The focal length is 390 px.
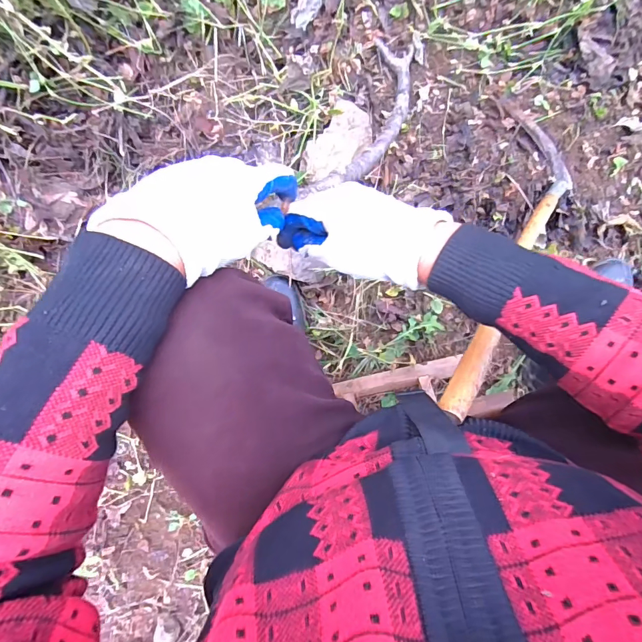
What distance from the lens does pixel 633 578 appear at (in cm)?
16.4

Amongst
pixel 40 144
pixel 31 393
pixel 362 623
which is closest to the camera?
pixel 362 623

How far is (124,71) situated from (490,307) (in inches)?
28.76

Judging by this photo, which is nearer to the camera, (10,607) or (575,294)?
(10,607)

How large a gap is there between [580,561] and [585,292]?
0.164m

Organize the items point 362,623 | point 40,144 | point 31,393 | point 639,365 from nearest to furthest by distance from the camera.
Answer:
point 362,623 → point 31,393 → point 639,365 → point 40,144

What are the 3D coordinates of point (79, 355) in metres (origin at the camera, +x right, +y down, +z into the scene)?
(-0.128, 0.019, 0.209)

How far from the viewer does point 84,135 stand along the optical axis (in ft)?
2.223

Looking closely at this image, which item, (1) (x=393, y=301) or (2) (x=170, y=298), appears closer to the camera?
(2) (x=170, y=298)

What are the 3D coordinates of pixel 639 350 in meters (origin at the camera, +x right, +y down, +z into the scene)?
(0.193, 0.018, 0.239)

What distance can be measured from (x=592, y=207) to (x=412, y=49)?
419mm

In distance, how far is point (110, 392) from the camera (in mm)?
217

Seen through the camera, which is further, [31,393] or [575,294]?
[575,294]

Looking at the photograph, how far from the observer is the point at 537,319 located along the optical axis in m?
0.271

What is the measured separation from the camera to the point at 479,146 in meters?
0.690

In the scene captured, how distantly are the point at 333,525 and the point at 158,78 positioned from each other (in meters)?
0.768

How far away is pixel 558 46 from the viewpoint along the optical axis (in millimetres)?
714

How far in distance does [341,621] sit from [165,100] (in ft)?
2.583

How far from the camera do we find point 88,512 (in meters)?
0.228

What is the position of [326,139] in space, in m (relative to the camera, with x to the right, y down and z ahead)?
(0.009, -0.298, 0.646)

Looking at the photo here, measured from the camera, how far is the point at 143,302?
0.225 meters

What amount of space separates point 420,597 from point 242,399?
0.533 ft

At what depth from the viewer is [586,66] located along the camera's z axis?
0.701 metres
